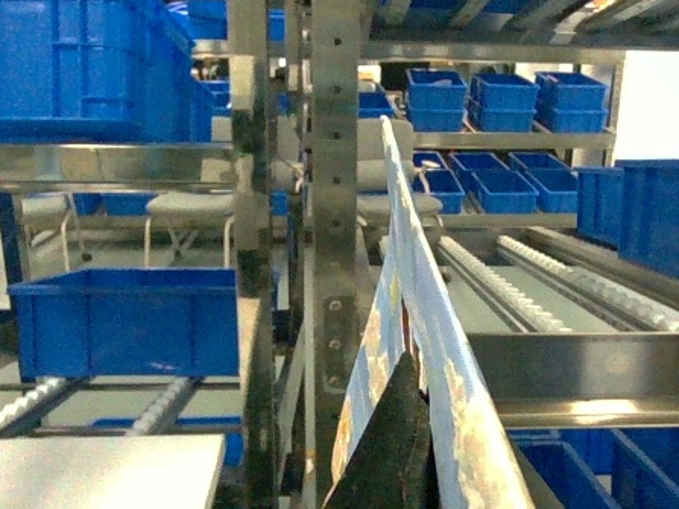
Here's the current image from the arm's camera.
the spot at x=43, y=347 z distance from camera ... 1.162 m
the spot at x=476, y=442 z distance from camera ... 0.074 m
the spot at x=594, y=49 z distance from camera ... 1.299 m
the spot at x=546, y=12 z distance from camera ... 1.156 m
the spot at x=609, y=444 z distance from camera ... 1.306 m
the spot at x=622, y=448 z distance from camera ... 1.193 m
